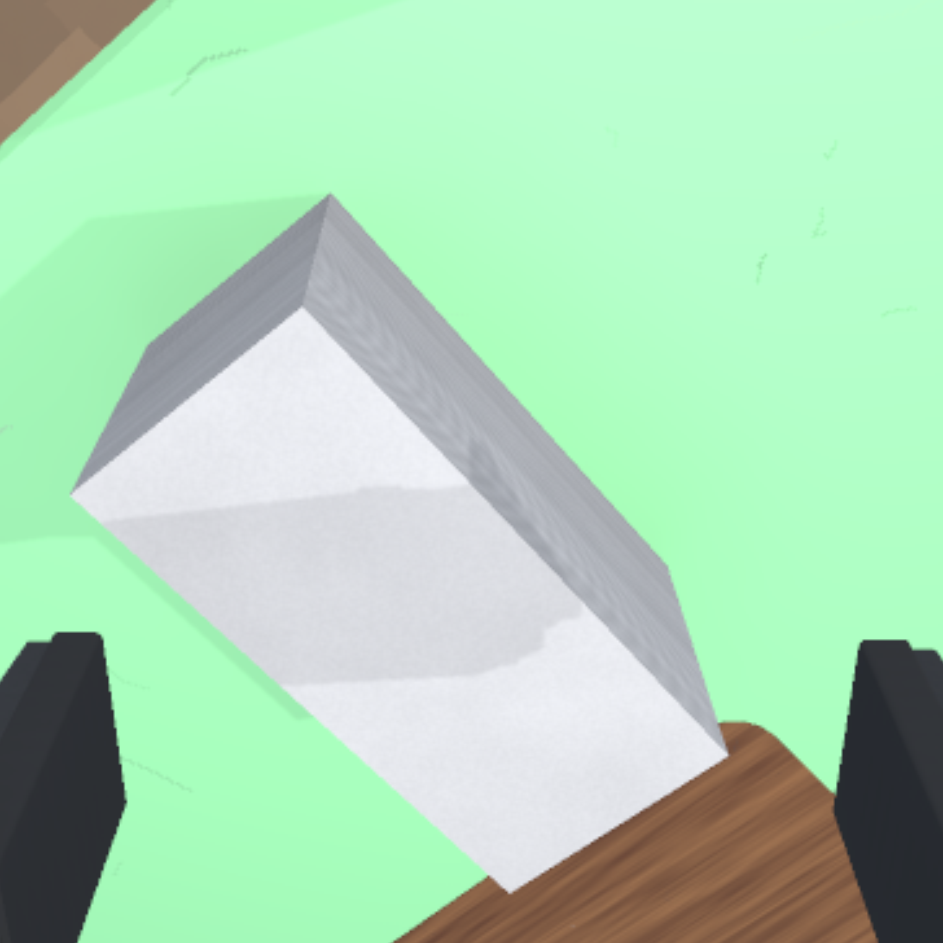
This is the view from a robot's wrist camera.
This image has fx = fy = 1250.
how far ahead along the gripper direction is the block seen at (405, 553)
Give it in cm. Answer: Something like 3.9 centimeters.
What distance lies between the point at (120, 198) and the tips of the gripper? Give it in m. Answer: The point at (120, 198) is 0.110 meters away.
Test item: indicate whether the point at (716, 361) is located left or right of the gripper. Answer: The point at (716, 361)? right.
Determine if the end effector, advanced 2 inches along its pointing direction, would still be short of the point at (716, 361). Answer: Yep.
